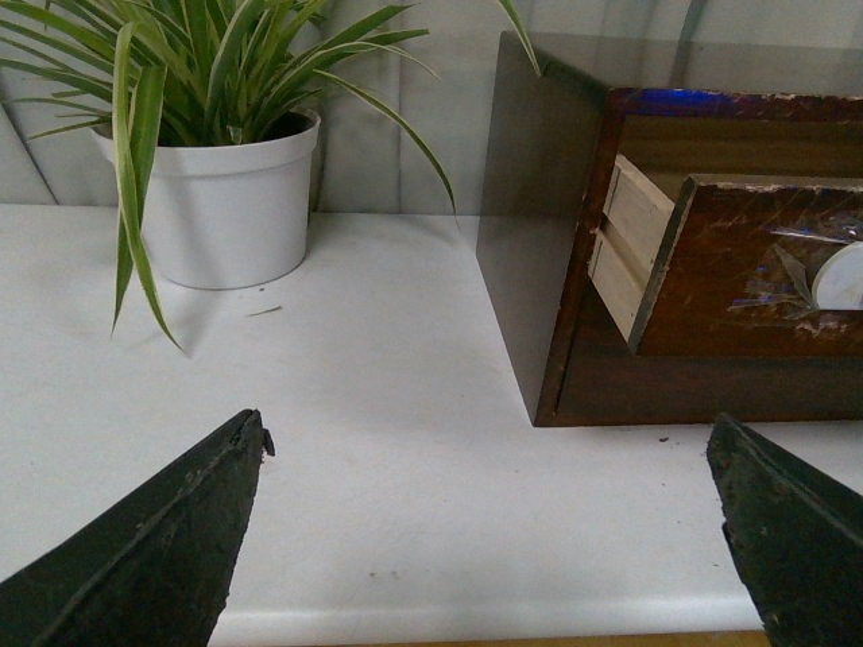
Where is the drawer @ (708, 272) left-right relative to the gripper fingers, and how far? To be in line with the drawer @ (708, 272), the fingertips should slide 8.9 centimetres to the right.
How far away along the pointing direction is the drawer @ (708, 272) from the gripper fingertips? Along where the gripper points, the separation between its tips and the drawer @ (708, 272) is 9.6 centimetres.
